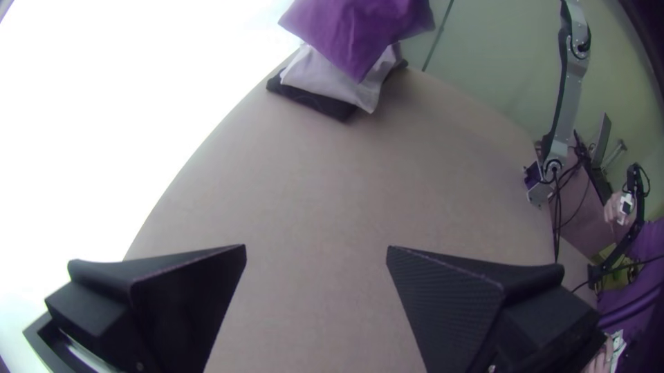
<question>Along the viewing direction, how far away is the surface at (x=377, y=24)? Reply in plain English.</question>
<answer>The photo places the surface at (x=377, y=24) at a depth of 9.6 inches.</answer>
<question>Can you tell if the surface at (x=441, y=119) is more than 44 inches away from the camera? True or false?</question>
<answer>False</answer>
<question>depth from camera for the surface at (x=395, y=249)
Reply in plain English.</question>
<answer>The depth of the surface at (x=395, y=249) is 4.0 inches.</answer>
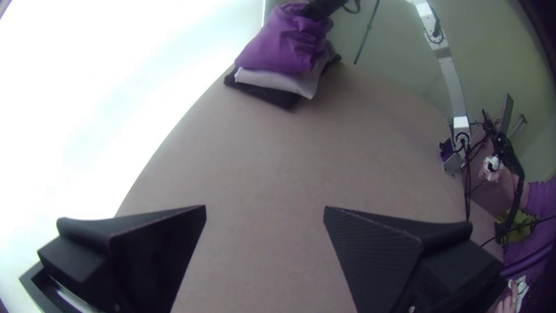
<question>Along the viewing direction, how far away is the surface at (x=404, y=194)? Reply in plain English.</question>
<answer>The photo places the surface at (x=404, y=194) at a depth of 13.1 inches.</answer>
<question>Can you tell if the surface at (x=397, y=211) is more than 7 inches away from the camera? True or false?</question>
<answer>True</answer>
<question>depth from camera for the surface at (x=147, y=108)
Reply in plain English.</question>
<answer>The depth of the surface at (x=147, y=108) is 16.5 inches.</answer>
